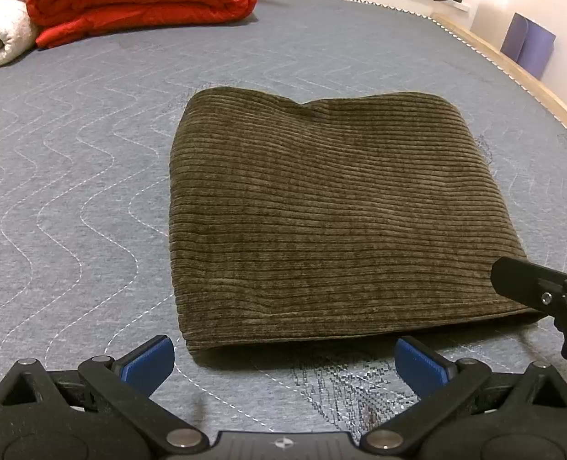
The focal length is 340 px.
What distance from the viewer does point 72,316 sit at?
0.199 meters

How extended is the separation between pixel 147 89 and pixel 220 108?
0.275 meters

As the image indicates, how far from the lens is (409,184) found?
0.250 metres

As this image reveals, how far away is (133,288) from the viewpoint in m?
0.220

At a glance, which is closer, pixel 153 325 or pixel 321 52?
pixel 153 325

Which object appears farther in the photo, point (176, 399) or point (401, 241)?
point (401, 241)

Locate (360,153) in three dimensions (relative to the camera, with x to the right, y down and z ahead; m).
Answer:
(0.061, -0.062, 0.265)

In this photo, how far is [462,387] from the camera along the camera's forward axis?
7.3cm

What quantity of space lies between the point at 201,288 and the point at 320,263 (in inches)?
2.71

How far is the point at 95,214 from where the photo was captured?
265 millimetres

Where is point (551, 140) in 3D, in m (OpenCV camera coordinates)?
(0.573, -0.210, 0.548)

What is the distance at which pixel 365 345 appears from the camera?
203mm

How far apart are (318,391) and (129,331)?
0.125m

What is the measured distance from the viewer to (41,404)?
2.31 inches

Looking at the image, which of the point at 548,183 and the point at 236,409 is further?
the point at 548,183

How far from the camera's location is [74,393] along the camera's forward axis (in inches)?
3.05

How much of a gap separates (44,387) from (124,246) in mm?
189

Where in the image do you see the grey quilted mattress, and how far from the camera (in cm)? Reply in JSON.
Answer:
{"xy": [45, 189], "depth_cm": 28.5}
